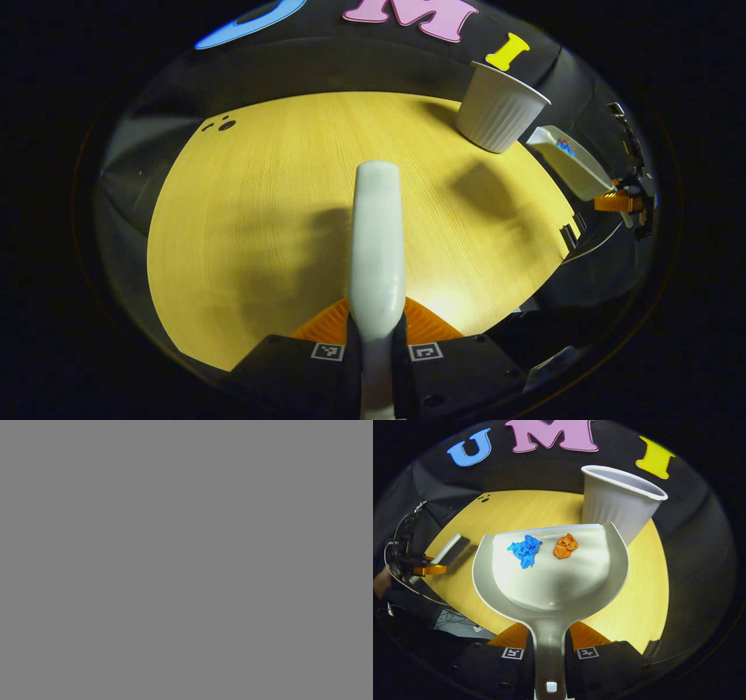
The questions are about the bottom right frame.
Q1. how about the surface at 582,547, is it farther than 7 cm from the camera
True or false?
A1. true

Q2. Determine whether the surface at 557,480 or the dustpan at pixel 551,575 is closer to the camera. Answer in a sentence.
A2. Weighing the surface at 557,480 against the dustpan at pixel 551,575 for camera distance, the nearer is the dustpan at pixel 551,575.

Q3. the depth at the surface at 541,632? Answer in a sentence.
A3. In camera coordinates, the surface at 541,632 has a depth of 9.3 cm.

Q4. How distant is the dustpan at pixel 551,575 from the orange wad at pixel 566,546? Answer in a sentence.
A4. The 3D distance between the orange wad at pixel 566,546 and the dustpan at pixel 551,575 comes to 5.0 cm.

